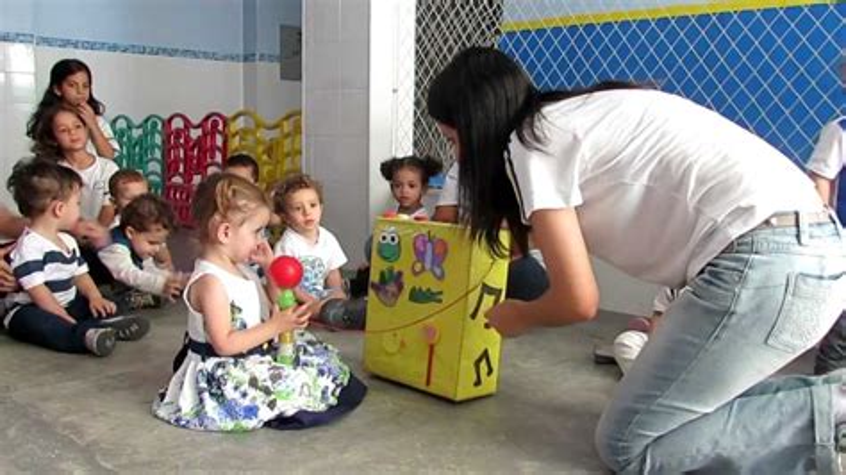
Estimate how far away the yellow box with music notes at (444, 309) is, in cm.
163.8
